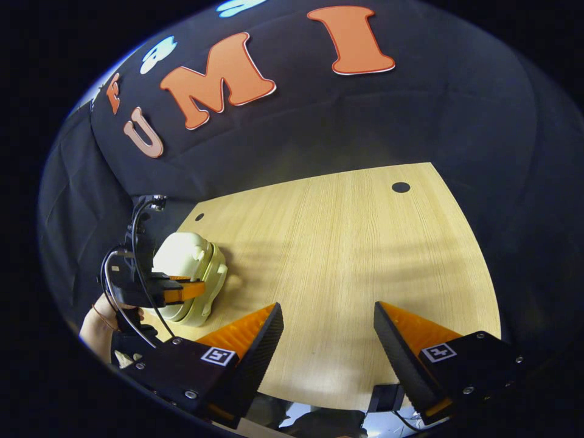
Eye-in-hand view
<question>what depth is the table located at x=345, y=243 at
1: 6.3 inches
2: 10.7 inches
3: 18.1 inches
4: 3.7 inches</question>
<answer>3</answer>
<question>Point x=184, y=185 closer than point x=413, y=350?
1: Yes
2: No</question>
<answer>2</answer>
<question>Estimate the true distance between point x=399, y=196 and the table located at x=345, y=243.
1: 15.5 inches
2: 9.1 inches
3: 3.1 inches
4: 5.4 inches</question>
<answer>2</answer>
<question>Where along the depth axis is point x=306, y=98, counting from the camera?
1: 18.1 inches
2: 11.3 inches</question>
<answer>1</answer>
